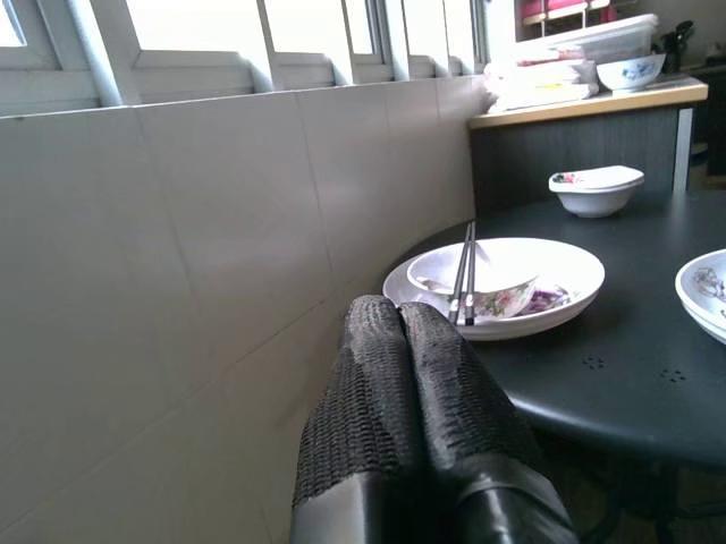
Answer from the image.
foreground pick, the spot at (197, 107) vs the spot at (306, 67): The spot at (197, 107)
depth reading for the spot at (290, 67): 62 centimetres
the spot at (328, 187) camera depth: 55 centimetres
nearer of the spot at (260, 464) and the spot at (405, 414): The spot at (405, 414)
